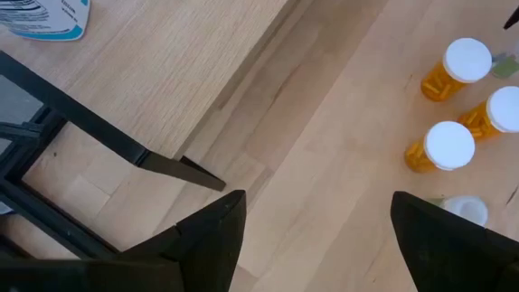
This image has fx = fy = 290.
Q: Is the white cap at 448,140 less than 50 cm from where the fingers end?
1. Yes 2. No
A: 1
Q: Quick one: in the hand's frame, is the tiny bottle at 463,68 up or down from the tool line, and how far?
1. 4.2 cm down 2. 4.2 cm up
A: 2
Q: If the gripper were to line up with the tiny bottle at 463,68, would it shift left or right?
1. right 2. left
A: 1
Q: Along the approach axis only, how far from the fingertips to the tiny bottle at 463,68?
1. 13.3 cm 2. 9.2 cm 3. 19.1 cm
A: 3
